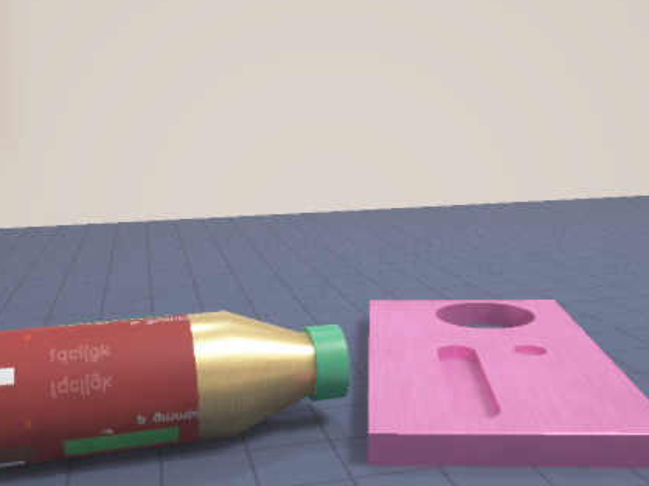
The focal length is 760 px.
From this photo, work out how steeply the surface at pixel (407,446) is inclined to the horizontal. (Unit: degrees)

90

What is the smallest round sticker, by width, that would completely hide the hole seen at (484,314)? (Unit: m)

0.054

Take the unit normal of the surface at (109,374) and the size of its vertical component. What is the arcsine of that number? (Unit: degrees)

29

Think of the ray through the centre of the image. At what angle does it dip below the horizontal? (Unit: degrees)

10

